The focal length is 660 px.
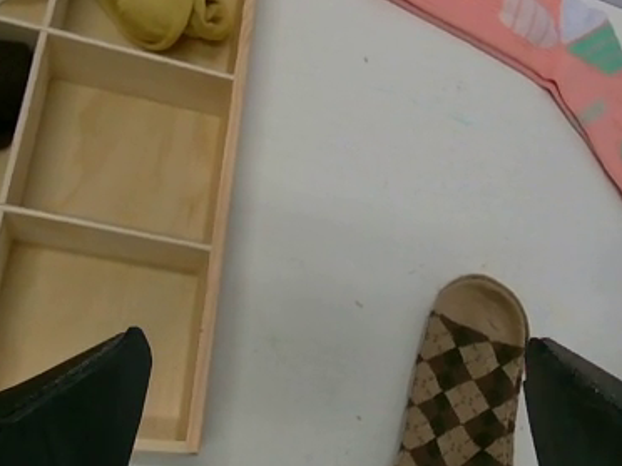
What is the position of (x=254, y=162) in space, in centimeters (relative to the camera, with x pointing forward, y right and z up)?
(45.1, -3.7, 4.7)

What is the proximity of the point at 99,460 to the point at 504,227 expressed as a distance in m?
0.423

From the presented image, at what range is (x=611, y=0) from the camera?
24.67 inches

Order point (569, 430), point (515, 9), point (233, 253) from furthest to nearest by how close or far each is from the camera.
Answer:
1. point (515, 9)
2. point (233, 253)
3. point (569, 430)

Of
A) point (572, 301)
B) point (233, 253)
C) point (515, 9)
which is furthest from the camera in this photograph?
point (515, 9)

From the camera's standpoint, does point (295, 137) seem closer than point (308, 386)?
No

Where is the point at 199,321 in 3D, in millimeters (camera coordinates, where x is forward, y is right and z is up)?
(365, -61, -49)

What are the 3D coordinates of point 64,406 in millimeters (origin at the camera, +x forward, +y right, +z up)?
(109, -41, -29)

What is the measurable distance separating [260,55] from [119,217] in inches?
6.32

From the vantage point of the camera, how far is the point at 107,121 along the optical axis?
1.397ft

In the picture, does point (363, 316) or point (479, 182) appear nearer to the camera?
point (363, 316)

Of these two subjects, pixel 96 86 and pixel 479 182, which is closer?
pixel 96 86

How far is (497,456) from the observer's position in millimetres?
410

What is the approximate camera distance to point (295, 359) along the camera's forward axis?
1.351 ft

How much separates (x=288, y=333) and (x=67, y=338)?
12.9 centimetres

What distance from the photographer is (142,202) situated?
16.34 inches

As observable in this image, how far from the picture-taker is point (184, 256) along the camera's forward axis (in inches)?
15.06

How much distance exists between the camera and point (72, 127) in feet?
1.367

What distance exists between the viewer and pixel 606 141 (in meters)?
0.550

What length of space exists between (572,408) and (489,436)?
13.13 inches

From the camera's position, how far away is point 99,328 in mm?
381

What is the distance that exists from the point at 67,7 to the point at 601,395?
42.5 cm

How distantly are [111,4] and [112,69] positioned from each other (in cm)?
5.0
